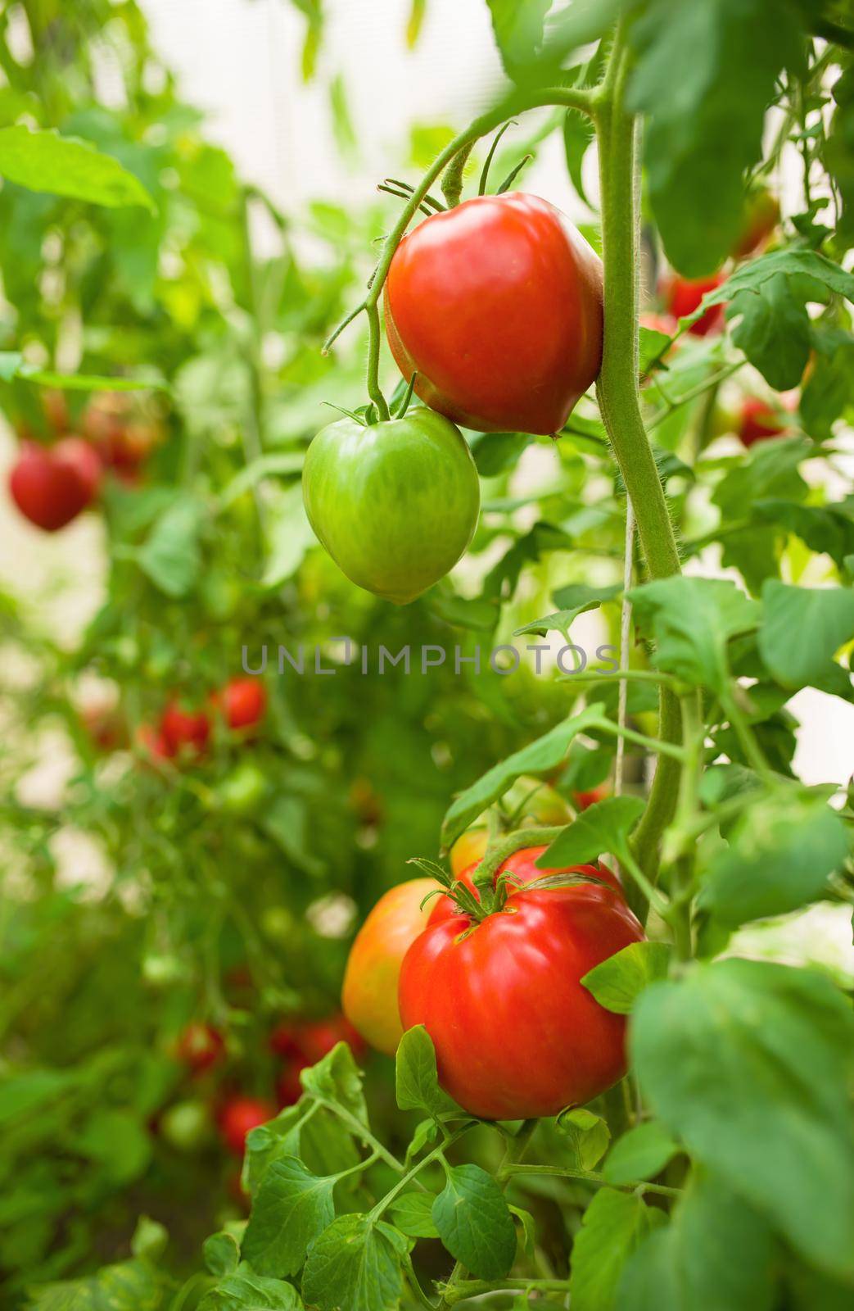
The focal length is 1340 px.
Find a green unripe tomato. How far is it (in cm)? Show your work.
Location: (392, 500)
Opposite edges: (371, 424), (418, 594)
Apparent span = √((418 − 371)² + (594 − 424)²) = 176 px
Physical span ≈ 6.5 cm
Depth = focal length × physical span / apparent span = 1340 × 6.5 / 176 = 49.5 cm
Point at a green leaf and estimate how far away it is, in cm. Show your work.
Location: (512, 770)
Opposite edges: (441, 829), (600, 705)
Apparent span = √((600 − 441)² + (829 − 705)²) = 202 px
Physical span ≈ 6.7 cm
Depth = focal length × physical span / apparent span = 1340 × 6.7 / 202 = 44.4 cm
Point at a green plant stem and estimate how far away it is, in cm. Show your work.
Location: (629, 406)
Opposite edges: (616, 38), (655, 877)
Apparent span = √((655 − 616)² + (877 − 38)²) = 840 px
Physical span ≈ 30.8 cm
Depth = focal length × physical span / apparent span = 1340 × 30.8 / 840 = 49.1 cm
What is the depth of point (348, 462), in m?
0.490
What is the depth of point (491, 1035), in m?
0.499
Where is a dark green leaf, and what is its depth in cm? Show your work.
Location: (287, 1217)
Opposite edges: (264, 1273), (307, 1170)
Apparent span = √((307 − 264)² + (1273 − 1170)²) = 112 px
Physical span ≈ 4.3 cm
Depth = focal length × physical span / apparent span = 1340 × 4.3 / 112 = 51.4 cm
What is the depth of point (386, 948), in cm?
60.4
